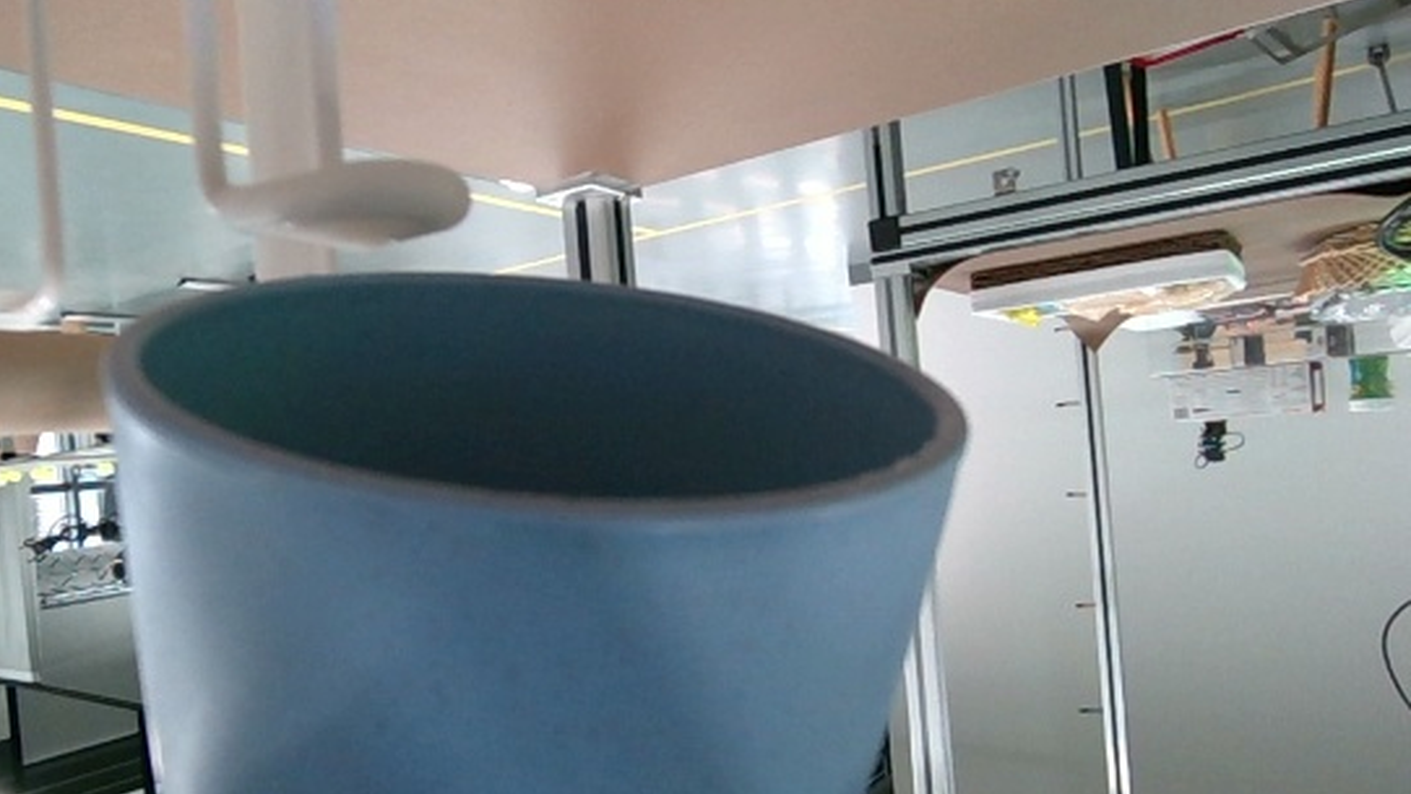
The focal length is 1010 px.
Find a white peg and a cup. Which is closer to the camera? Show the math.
White peg: at (331, 204), depth ~ 10.9 cm
Cup: at (527, 675), depth ~ 7.4 cm
Compare the depths: 7.4 < 10.9
Closer: cup
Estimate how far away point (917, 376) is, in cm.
10.8
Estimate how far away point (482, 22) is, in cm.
42.9
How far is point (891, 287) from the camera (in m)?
1.21
